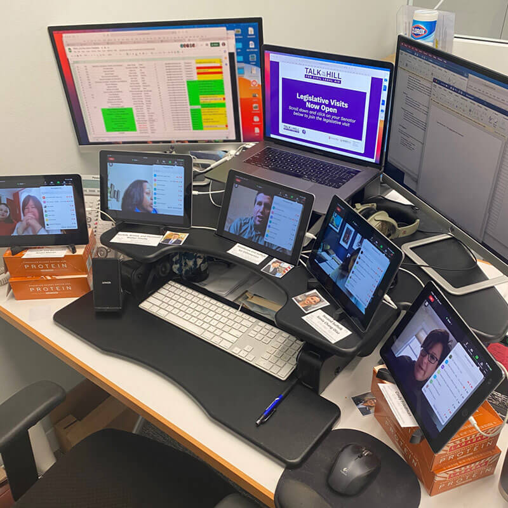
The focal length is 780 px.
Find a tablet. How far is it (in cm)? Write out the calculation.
Location: (439, 366)
Edges: (421, 291), (453, 434)
Apparent span = √((453 − 421)² + (434 − 291)²) = 147 px
Actual span ≈ 27.0 cm
Distance = focal length × actual span / apparent span = 780 × 27.0 / 147 = 143.3 cm
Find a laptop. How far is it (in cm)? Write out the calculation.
Location: (319, 123)
Edges: (277, 181), (364, 58)
Apparent span = √((364 − 277)² + (181 − 58)²) = 151 px
Actual span ≈ 36.5 cm
Distance = focal length × actual span / apparent span = 780 × 36.5 / 151 = 188.5 cm
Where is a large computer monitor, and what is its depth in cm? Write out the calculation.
Location: (162, 82)
Edges: (61, 79), (260, 84)
Apparent span = √((260 − 61)² + (84 − 79)²) = 199 px
Actual span ≈ 52.2 cm
Distance = focal length × actual span / apparent span = 780 × 52.2 / 199 = 204.6 cm
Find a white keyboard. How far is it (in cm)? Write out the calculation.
Location: (225, 328)
Edges: (153, 294), (295, 361)
Apparent span = √((295 − 153)² + (361 − 294)²) = 157 px
Actual span ≈ 35.4 cm
Distance = focal length × actual span / apparent span = 780 × 35.4 / 157 = 175.9 cm
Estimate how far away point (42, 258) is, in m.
1.854
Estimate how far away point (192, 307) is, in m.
1.835
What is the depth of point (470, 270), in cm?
172.5
